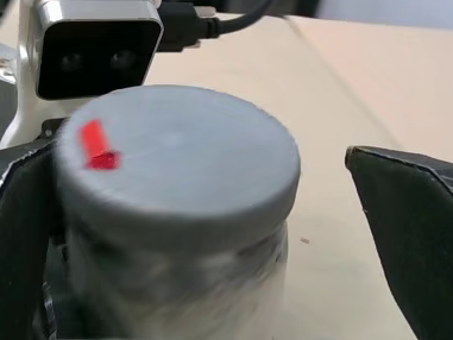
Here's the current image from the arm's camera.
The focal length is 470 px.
Tell me the width of the grey lid in the real world. In centimeters, please. -> 4.4 cm.
Please report the distance between the lens and the red strip. In centimeters, please. -> 8.3 cm.
